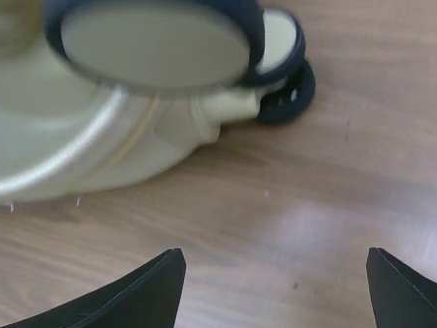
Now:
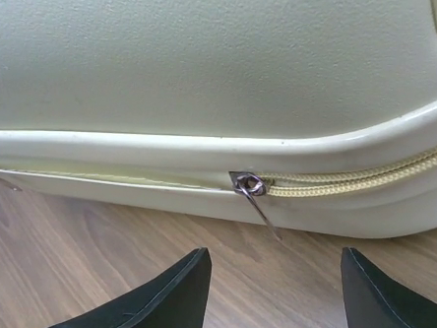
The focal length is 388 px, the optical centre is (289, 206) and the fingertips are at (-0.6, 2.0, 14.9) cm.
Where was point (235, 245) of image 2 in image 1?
[55, 218]
